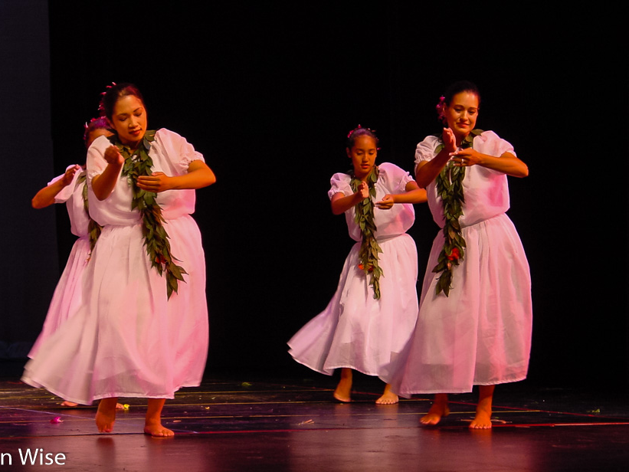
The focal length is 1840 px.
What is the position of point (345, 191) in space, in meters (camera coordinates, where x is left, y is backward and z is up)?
(-0.17, -10.01, 0.24)

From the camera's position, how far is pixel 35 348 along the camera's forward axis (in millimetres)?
9619

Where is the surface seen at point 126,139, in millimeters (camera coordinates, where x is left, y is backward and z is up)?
(708, -6919, 364)

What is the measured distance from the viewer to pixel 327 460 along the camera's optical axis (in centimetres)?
543

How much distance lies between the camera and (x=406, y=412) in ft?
27.6

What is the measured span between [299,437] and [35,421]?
155 cm

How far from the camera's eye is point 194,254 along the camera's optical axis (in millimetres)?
7217

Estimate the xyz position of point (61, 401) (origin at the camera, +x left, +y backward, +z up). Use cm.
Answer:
(132, -965, -87)

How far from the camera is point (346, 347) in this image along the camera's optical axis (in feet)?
32.0

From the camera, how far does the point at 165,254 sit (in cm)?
676

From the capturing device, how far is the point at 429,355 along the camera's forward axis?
24.1ft

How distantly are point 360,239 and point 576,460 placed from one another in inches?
197

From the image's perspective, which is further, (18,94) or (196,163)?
(18,94)

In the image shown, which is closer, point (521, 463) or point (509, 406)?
point (521, 463)

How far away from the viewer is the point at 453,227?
7.41 meters

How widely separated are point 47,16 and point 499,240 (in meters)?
10.1

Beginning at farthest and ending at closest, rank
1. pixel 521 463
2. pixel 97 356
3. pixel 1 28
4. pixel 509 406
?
pixel 1 28 > pixel 509 406 > pixel 97 356 > pixel 521 463

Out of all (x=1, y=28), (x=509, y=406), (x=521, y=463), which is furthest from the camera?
(x=1, y=28)

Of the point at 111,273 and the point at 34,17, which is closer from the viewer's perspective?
the point at 111,273

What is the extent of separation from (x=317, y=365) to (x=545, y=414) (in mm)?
2309

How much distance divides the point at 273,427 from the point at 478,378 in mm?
827

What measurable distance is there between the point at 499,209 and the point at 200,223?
6.96m

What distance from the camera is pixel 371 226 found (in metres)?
10.1
